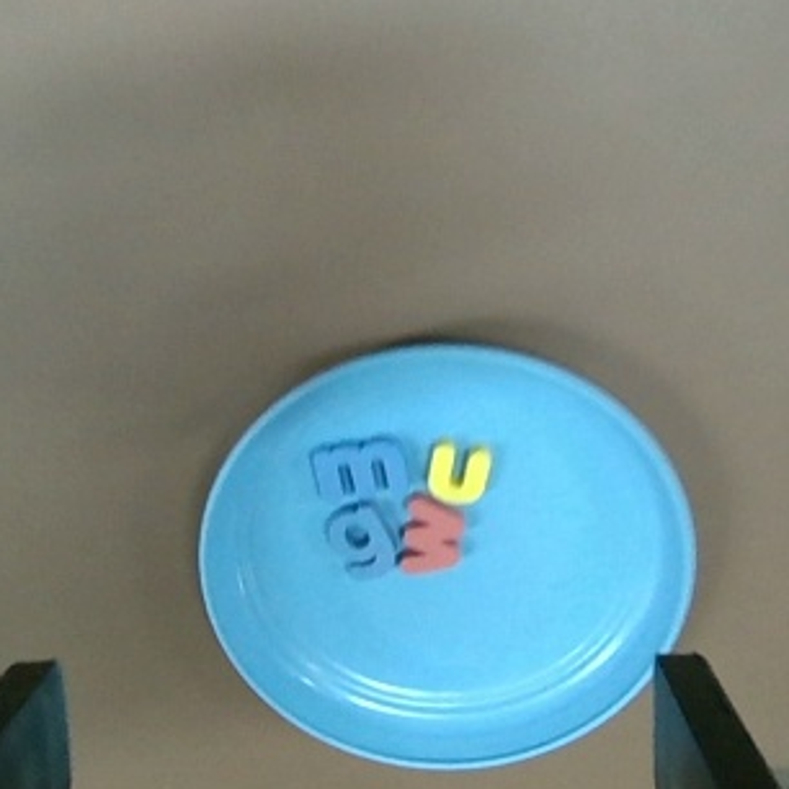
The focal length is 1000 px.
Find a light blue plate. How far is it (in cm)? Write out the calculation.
Location: (483, 651)
Endpoints: (199, 556), (694, 556)
Apparent size = 694 - 199 = 495 px
Actual size: about 19.4 cm
Distance = focal length * actual size / apparent size = 1000 * 19.4 / 495 = 39.2 cm
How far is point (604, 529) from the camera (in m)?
0.402
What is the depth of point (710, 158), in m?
0.356
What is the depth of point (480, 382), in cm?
38.2
